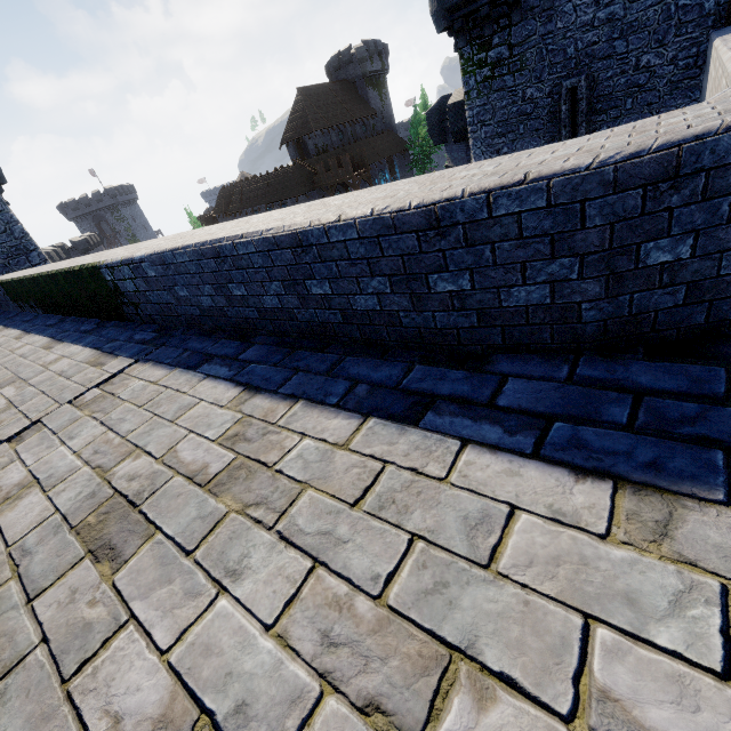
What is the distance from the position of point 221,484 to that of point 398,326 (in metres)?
1.56

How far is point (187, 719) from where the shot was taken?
1217 mm

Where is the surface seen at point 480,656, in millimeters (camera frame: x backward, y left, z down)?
(-1116, -351, 888)

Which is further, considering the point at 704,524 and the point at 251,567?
the point at 251,567

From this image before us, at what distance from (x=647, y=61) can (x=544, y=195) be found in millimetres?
15631

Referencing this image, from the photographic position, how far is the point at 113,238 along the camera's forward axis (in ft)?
246

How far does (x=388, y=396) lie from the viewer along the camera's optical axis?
236 cm

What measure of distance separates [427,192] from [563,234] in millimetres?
798

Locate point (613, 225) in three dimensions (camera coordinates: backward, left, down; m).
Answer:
(-1.75, -1.19, -0.67)

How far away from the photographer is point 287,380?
114 inches

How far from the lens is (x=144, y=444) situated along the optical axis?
2.70 metres

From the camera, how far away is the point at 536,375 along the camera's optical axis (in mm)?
2113

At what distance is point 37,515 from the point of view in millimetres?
2379

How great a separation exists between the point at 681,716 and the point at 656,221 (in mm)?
1844

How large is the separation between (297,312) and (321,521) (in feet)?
6.62

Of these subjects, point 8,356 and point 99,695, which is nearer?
point 99,695

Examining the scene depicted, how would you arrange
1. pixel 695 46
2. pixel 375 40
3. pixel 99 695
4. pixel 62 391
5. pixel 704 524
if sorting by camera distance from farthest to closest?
pixel 375 40, pixel 695 46, pixel 62 391, pixel 99 695, pixel 704 524

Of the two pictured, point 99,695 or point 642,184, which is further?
point 642,184

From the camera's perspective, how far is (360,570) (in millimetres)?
1446

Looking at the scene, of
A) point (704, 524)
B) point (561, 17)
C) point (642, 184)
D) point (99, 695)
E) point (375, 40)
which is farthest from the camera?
point (375, 40)

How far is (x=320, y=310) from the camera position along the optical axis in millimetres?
3062

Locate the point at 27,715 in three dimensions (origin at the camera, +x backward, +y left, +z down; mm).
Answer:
(-1351, 1247, 1294)

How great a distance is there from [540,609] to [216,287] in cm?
374
